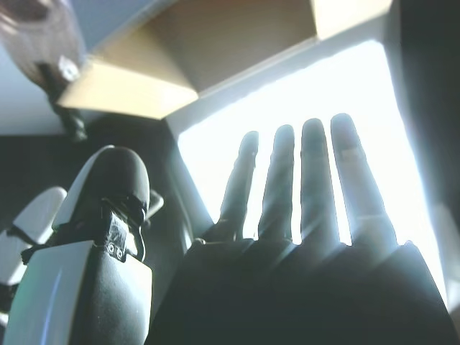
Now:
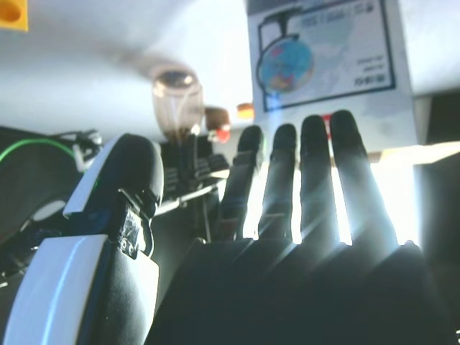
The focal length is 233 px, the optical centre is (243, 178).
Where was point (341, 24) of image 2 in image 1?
out of view
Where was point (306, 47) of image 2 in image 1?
out of view
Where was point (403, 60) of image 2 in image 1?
out of view
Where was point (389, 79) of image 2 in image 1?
out of view
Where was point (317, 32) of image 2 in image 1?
out of view
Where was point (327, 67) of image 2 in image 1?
out of view
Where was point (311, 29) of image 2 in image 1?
out of view
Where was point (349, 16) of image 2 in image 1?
out of view
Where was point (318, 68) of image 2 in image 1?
out of view
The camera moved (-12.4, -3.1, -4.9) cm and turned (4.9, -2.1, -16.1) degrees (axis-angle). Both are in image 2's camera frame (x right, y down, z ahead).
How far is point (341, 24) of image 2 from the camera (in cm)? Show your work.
Match in image 1: out of view, so can't triangulate
Estimated depth ≈ 20.6 cm
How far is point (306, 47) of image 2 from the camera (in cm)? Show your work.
Match in image 1: out of view, so can't triangulate
Estimated depth ≈ 21.7 cm
